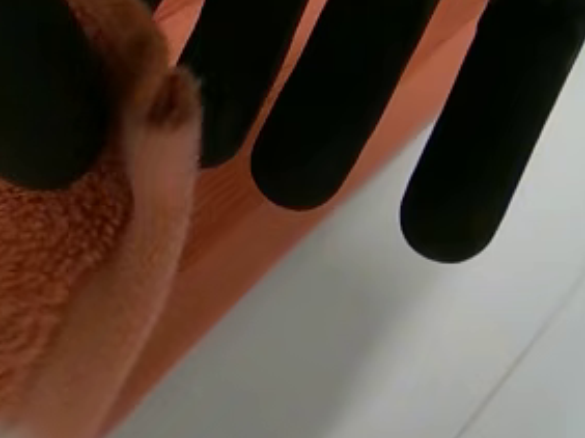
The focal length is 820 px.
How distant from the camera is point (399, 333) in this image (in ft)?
0.798

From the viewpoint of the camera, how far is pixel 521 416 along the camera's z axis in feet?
0.830

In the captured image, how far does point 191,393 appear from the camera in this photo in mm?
211

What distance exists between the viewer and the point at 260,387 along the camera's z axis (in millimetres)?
219

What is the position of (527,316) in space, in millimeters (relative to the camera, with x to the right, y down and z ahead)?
(73, 31, 266)

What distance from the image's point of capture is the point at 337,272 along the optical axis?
0.240 meters

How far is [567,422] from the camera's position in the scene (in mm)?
259

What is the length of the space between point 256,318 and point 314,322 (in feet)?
0.057

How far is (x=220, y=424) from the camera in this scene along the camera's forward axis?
0.694 ft

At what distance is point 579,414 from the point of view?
26.2 centimetres

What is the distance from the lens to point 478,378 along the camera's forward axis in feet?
0.822

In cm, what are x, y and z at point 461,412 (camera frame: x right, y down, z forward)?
(4.8, 5.6, 24.4)

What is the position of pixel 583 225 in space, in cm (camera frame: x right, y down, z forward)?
(9.7, 0.2, 28.9)
